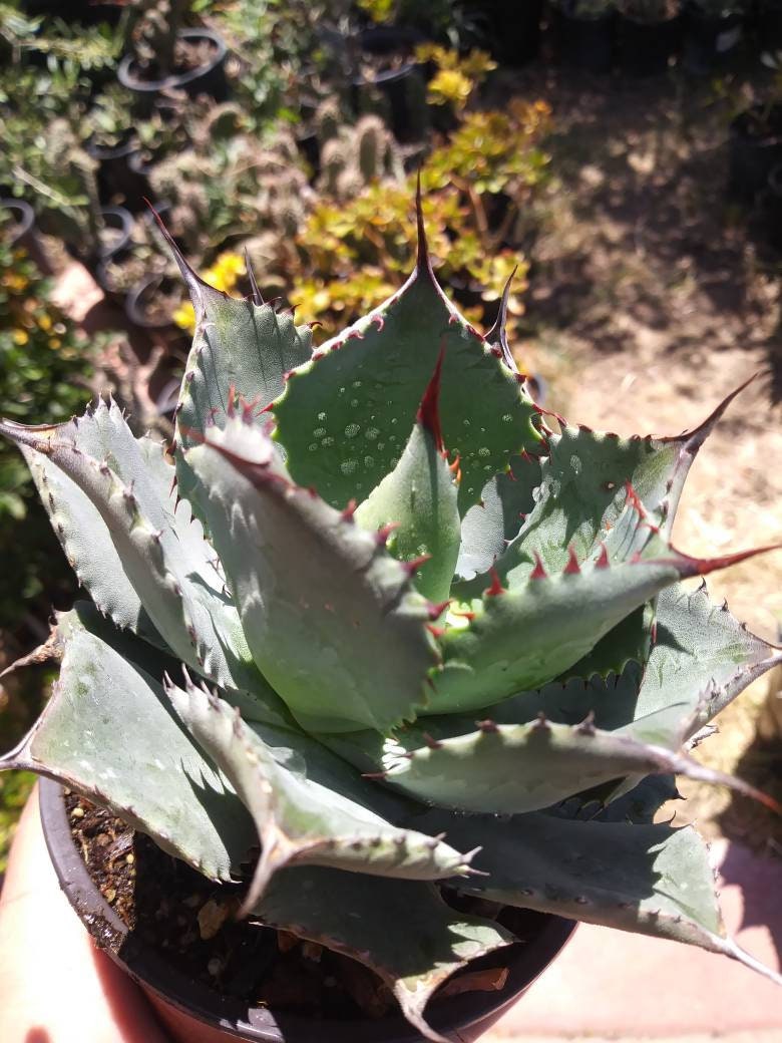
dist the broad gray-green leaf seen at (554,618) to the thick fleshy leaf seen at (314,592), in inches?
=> That's roughly 2.5 in.
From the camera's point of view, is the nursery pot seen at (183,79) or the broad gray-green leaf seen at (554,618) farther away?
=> Looks like the nursery pot.
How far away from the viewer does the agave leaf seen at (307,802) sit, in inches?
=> The camera is 13.0 in from the agave leaf seen at (307,802).
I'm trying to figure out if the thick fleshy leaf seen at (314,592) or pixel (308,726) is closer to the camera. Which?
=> The thick fleshy leaf seen at (314,592) is closer.
